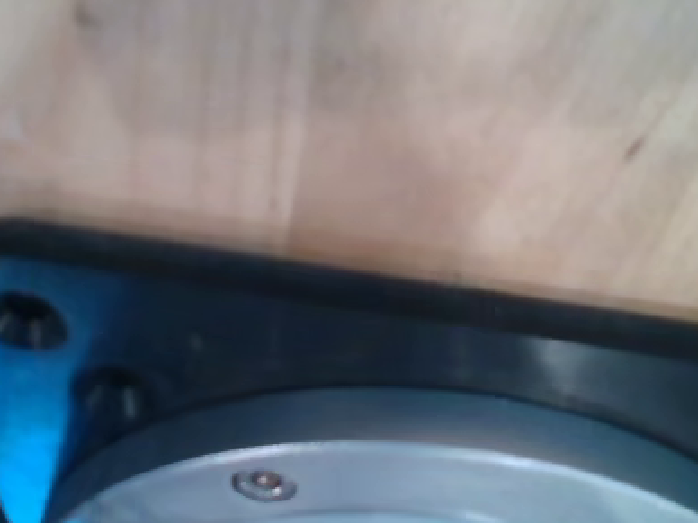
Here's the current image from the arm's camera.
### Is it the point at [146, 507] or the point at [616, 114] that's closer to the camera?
The point at [616, 114].

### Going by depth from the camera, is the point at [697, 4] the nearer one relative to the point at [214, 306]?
Yes.

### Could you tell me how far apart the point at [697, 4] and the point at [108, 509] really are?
0.100 meters.

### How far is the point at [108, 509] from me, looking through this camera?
0.152 meters.

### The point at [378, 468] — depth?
0.140 meters.

